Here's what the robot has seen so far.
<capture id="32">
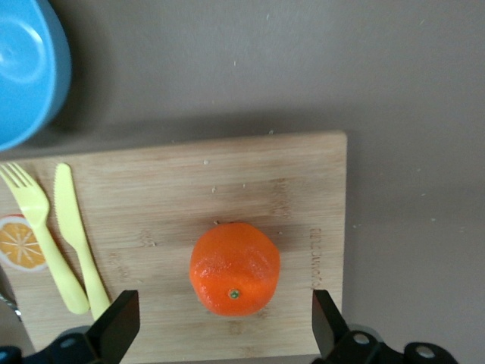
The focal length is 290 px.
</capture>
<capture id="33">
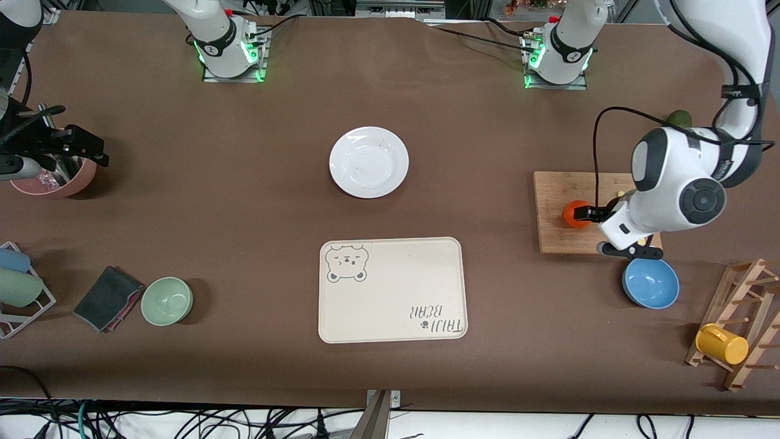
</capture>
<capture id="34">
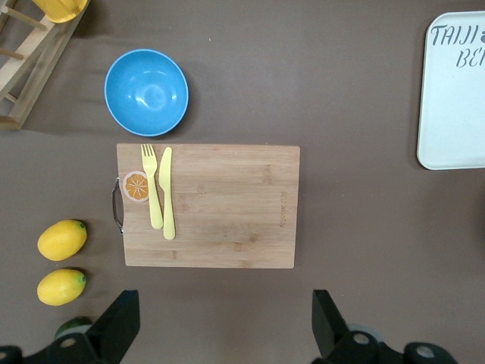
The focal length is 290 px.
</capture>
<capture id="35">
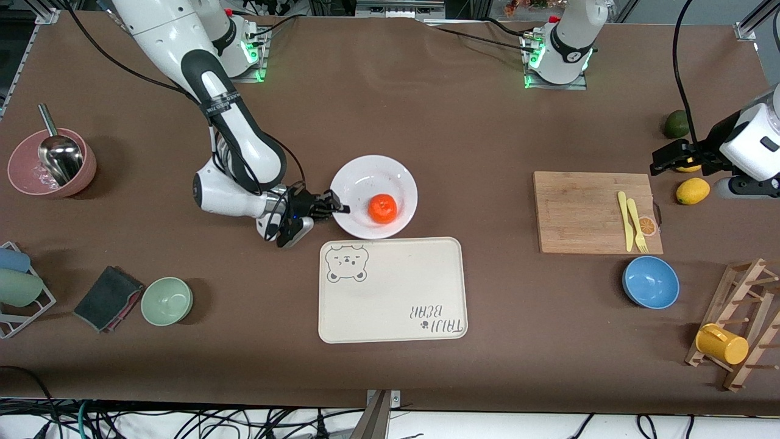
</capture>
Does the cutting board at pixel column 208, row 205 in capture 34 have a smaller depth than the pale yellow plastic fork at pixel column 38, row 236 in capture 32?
no
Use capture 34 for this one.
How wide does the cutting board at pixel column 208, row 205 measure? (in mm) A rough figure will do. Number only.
324
